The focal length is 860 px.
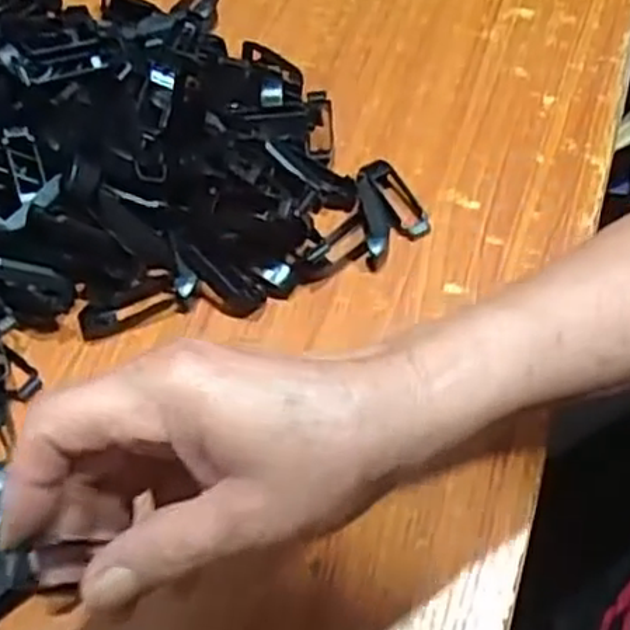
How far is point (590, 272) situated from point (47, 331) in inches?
10.87

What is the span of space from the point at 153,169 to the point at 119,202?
0.084ft

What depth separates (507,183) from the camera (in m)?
0.470

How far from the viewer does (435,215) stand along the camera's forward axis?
0.461 metres

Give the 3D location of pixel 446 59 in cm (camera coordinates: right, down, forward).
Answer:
(8.1, -15.5, 52.0)

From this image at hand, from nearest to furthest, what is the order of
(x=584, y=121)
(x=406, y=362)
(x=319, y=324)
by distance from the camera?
(x=406, y=362)
(x=319, y=324)
(x=584, y=121)

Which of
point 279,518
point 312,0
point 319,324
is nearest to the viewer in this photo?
point 279,518

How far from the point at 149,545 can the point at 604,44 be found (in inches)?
16.15

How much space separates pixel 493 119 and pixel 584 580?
0.263m

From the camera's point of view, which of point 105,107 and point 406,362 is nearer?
point 406,362

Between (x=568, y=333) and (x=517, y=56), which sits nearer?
(x=568, y=333)

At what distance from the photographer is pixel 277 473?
259 millimetres

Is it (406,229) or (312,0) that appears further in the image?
(312,0)

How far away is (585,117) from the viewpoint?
0.488 m

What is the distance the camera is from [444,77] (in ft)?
1.683

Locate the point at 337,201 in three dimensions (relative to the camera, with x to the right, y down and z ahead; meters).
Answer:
(0.013, -0.062, 0.470)

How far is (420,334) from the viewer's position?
299 mm

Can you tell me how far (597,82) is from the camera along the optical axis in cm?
50.1

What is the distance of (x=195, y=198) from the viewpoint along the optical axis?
0.437 meters

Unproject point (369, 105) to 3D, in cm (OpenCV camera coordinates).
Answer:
(3.3, -12.3, 50.6)

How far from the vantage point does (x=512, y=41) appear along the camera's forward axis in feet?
1.715

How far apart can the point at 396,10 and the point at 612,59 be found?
0.139m

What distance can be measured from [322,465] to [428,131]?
28.5 centimetres
